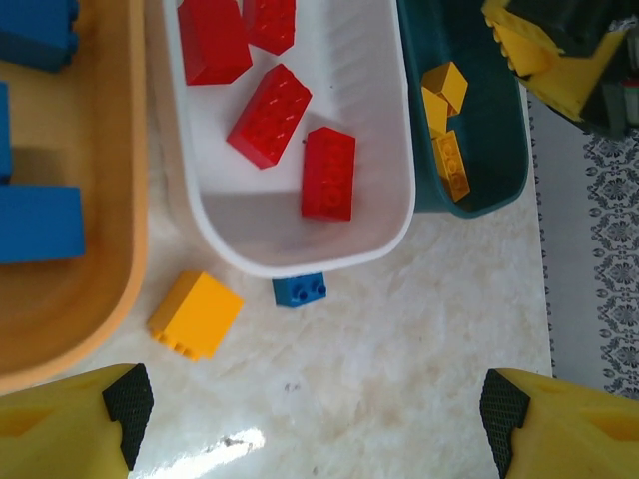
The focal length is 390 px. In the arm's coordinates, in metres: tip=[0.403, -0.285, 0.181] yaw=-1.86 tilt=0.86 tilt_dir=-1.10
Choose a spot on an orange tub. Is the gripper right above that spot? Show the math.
Orange tub: pixel (111, 330)
Where the gripper would land: (128, 323)
Error right in the image ≈ -0.023 m
Error up in the image ≈ 0.005 m
Image right, in the arm's axes = (cos(yaw), sin(yaw)) = (cos(-1.86), sin(-1.86)) = (-0.285, -0.958)
Image up, in the arm's axes = (-sin(yaw), cos(yaw)) = (0.958, -0.285)
Move = error right × image right + error up × image up = -0.023 × (-0.285, -0.958) + 0.005 × (0.958, -0.285) = (0.011, 0.021) m
New position = tip + move = (0.403, -0.285) + (0.011, 0.021) = (0.414, -0.264) m
Distance to move = √(0.011² + 0.021²) = 0.024 m
Lined up (within 0.02 m)? 0.024 ≥ 0.02, so no
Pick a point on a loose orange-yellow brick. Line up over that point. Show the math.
Loose orange-yellow brick: pixel (197, 314)
Where the gripper would land: (128, 323)
Error right in the image ≈ 0.026 m
Error up in the image ≈ 0.006 m
Image right, in the arm's axes = (cos(yaw), sin(yaw)) = (cos(-1.86), sin(-1.86)) = (-0.285, -0.958)
Image up, in the arm's axes = (-sin(yaw), cos(yaw)) = (0.958, -0.285)
Move = error right × image right + error up × image up = 0.026 × (-0.285, -0.958) + 0.006 × (0.958, -0.285) = (-0.002, -0.027) m
New position = tip + move = (0.403, -0.285) + (-0.002, -0.027) = (0.401, -0.312) m
Distance to move = √((-0.002)² + (-0.027)²) = 0.027 m
Already lined up (within 0.02 m)? 0.027 ≥ 0.02, so no
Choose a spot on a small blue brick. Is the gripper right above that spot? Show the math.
Small blue brick: pixel (298, 289)
Where the gripper would land: (128, 323)
Error right in the image ≈ 0.100 m
Error up in the image ≈ 0.018 m
Image right, in the arm's axes = (cos(yaw), sin(yaw)) = (cos(-1.86), sin(-1.86)) = (-0.285, -0.958)
Image up, in the arm's axes = (-sin(yaw), cos(yaw)) = (0.958, -0.285)
Move = error right × image right + error up × image up = 0.100 × (-0.285, -0.958) + 0.018 × (0.958, -0.285) = (-0.011, -0.101) m
New position = tip + move = (0.403, -0.285) + (-0.011, -0.101) = (0.392, -0.386) m
Distance to move = √((-0.011)² + (-0.101)²) = 0.102 m
Lined up (within 0.02 m)? 0.102 ≥ 0.02, so no
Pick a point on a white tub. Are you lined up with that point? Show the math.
White tub: pixel (389, 214)
Where the gripper would land: (128, 323)
Error right in the image ≈ 0.152 m
Error up in the image ≈ 0.071 m
Image right, in the arm's axes = (cos(yaw), sin(yaw)) = (cos(-1.86), sin(-1.86)) = (-0.285, -0.958)
Image up, in the arm's axes = (-sin(yaw), cos(yaw)) = (0.958, -0.285)
Move = error right × image right + error up × image up = 0.152 × (-0.285, -0.958) + 0.071 × (0.958, -0.285) = (0.025, -0.166) m
New position = tip + move = (0.403, -0.285) + (0.025, -0.166) = (0.428, -0.451) m
Distance to move = √(0.025² + (-0.166)²) = 0.168 m
Lined up (within 0.02 m)? 0.168 ≥ 0.02, so no
